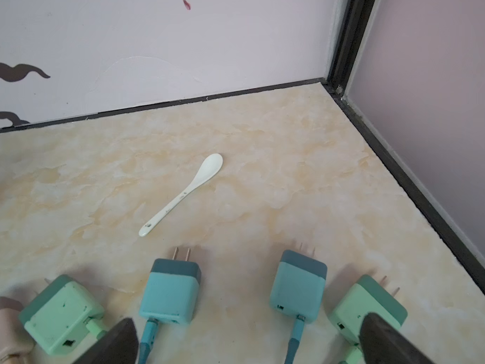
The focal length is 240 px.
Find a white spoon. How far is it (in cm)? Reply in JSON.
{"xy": [212, 163], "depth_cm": 30.0}
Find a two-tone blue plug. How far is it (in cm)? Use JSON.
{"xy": [172, 286], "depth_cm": 20.0}
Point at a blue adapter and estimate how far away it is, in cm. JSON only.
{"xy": [297, 292], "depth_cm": 19.7}
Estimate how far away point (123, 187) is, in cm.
29.3
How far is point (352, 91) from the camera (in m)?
0.46
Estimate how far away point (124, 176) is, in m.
0.30
